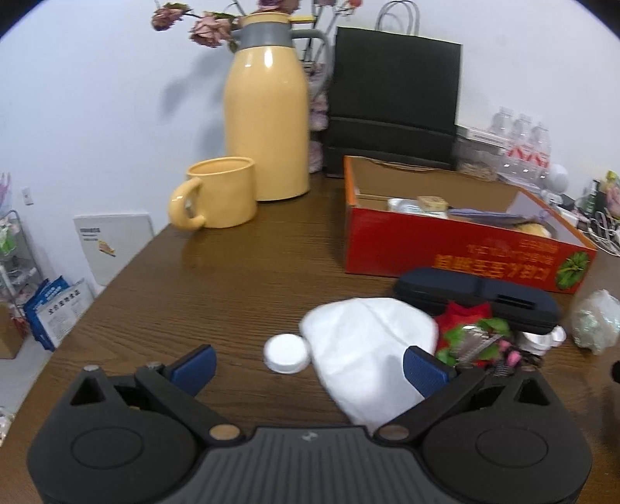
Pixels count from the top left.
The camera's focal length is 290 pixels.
Should someone behind the camera, looking the same way, grab the red cardboard box seen at [457, 251] with their right or left hand to avoid reaching across their body?
=> Right
To centre the red cardboard box seen at [457, 251] in the shot, which way should the camera pan, left or right?
=> Right
